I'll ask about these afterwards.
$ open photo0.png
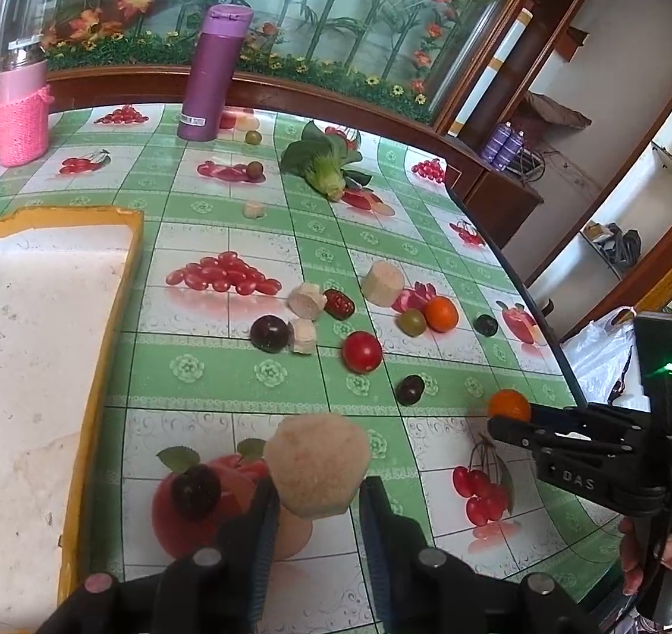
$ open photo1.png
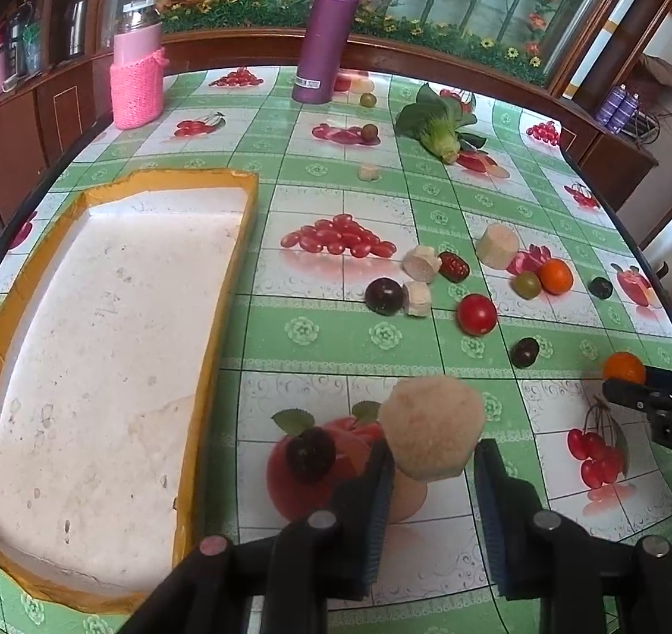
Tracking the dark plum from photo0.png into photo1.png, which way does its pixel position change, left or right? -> right
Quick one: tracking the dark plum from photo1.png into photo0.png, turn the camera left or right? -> left
